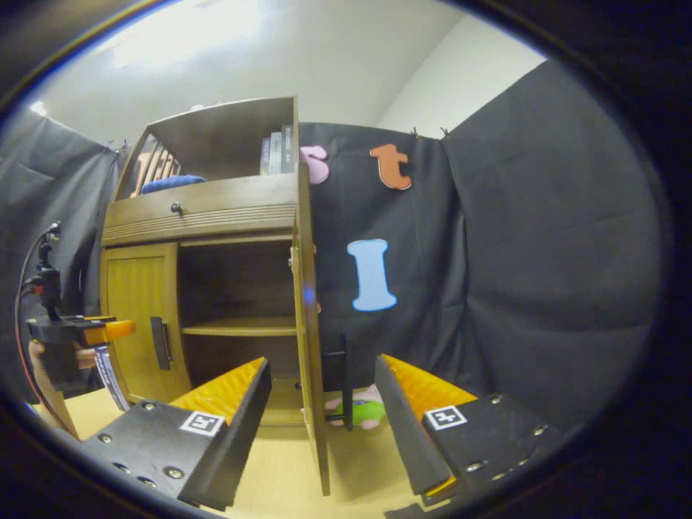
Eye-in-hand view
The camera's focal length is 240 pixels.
A string stretched from point (x=283, y=322) to point (x=132, y=270) would measure 0.412 m.
Of the two, point (x=283, y=322) and point (x=276, y=275), the farther is point (x=276, y=275).
For point (x=349, y=233) versus point (x=132, y=270), closer to the camera is point (x=132, y=270).
The distance from the camera to point (x=152, y=172) comes out to 0.579 m.
A straight line from point (x=239, y=324) to point (x=366, y=281) would be 0.506 m long.
